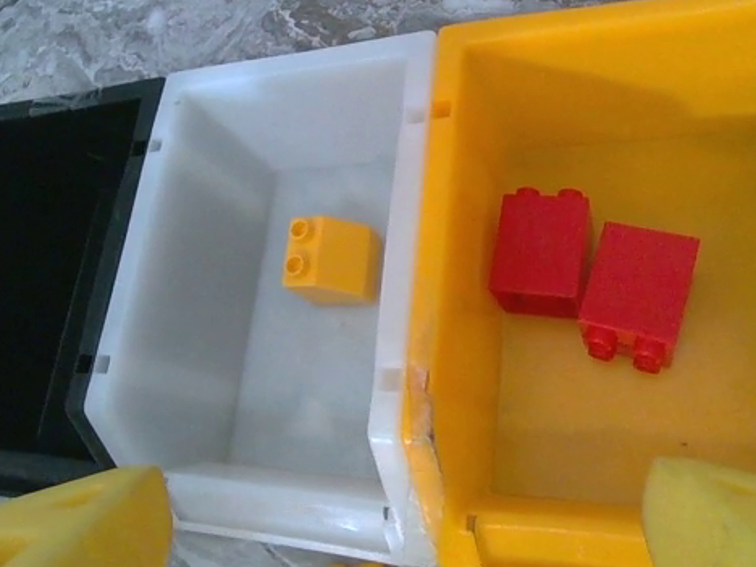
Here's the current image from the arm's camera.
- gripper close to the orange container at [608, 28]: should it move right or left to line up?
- right
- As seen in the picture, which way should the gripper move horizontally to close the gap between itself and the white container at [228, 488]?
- left
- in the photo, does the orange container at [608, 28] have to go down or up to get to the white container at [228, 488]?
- down
